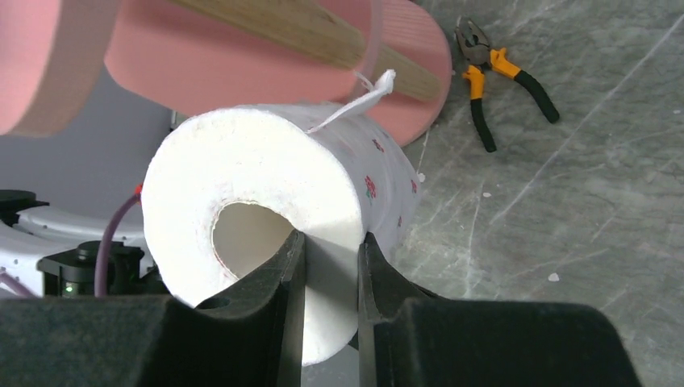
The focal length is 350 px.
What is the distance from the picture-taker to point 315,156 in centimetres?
12.5

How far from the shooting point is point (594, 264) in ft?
1.107

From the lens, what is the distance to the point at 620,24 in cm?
31.3

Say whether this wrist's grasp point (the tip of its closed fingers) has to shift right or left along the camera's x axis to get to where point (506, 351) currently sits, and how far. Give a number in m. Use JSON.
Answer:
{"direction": "right", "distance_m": 0.019}

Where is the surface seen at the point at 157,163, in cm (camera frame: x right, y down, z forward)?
(-7.7, -1.2, 14.1)

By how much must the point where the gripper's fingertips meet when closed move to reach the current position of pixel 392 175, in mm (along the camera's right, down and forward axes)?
(28, -27, 32)

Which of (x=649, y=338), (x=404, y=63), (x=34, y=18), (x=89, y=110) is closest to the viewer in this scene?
(x=34, y=18)

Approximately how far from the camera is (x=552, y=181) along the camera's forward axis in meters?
0.351

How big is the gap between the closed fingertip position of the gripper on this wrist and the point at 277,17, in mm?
111

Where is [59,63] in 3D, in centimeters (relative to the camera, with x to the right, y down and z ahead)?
(-9.9, -4.4, 11.9)

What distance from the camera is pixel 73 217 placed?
1.606 feet

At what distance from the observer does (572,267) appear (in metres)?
0.347

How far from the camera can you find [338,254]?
0.439 feet

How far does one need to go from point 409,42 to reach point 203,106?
22.1 cm

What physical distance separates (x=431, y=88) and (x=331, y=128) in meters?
0.245

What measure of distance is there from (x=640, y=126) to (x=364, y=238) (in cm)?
32.4

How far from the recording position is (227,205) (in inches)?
5.53

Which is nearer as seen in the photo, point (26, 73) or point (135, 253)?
point (26, 73)

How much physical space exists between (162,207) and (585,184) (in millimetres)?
362

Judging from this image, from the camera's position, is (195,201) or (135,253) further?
(135,253)

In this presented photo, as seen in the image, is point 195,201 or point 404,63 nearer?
point 195,201

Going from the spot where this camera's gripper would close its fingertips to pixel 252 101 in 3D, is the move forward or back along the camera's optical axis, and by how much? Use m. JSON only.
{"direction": "forward", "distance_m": 0.149}

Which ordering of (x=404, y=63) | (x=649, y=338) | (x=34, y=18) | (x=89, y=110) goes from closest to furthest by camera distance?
(x=34, y=18), (x=404, y=63), (x=649, y=338), (x=89, y=110)

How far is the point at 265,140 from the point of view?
127mm

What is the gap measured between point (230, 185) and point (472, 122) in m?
0.321

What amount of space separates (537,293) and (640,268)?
0.092m

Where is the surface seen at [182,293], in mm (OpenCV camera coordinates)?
(-75, 46, 158)
